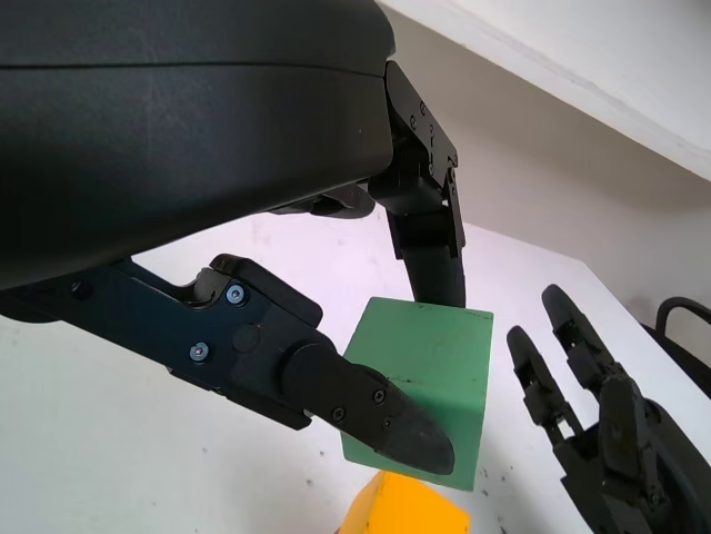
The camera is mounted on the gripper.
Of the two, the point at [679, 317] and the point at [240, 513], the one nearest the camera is the point at [240, 513].
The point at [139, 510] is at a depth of 23 cm.
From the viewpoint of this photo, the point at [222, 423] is 28 cm away.
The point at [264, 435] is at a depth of 29 cm.
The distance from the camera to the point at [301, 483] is 28 cm.
